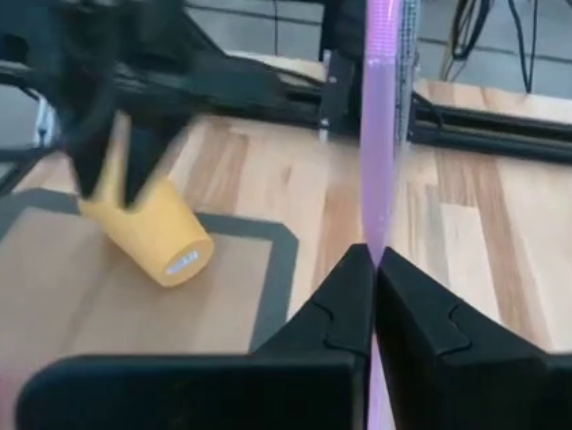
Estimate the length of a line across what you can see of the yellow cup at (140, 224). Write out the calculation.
Actual size ≈ 6.7 cm
Endpoints: (120, 247), (174, 188)
Apparent size = √((174 − 120)² + (247 − 188)²) = 80 px
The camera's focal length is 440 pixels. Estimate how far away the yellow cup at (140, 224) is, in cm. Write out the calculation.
Depth = focal length × actual size / apparent size = 440 × 6.7 / 80 = 36.9 cm
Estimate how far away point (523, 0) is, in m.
3.487
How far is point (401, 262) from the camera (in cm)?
9.3
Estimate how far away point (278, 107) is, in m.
0.569
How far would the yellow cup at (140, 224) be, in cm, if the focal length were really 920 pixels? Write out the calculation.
Depth = focal length × actual size / apparent size = 920 × 6.7 / 80 = 77.0 cm
